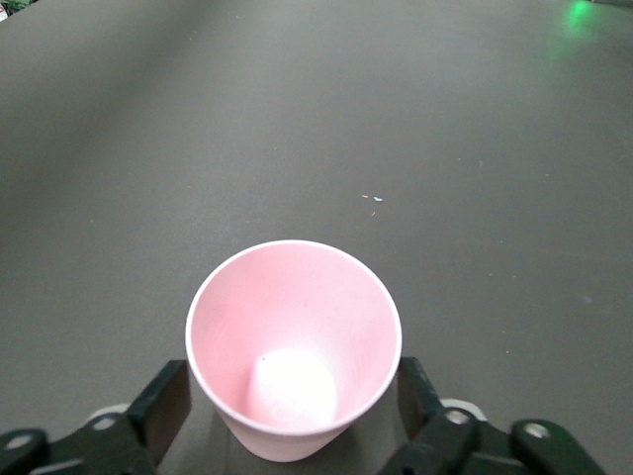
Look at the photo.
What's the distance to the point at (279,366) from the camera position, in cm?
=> approximately 19 centimetres
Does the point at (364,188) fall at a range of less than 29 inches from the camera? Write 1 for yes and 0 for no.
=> 1
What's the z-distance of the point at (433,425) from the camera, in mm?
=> approximately 105 millimetres
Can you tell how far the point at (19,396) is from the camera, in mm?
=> approximately 181 millimetres
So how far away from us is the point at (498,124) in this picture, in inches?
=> approximately 16 inches
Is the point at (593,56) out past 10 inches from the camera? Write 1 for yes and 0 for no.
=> 1
